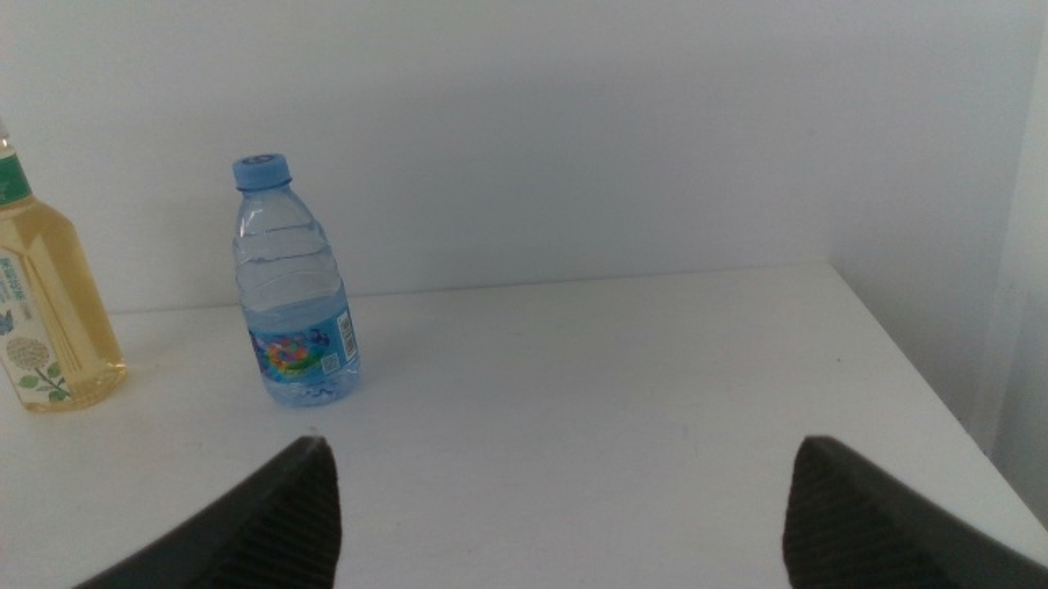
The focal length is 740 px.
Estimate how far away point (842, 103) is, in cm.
58.4
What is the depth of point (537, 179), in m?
0.620
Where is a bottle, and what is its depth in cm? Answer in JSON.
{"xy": [289, 278], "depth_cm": 47.5}
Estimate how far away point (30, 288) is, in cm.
49.2
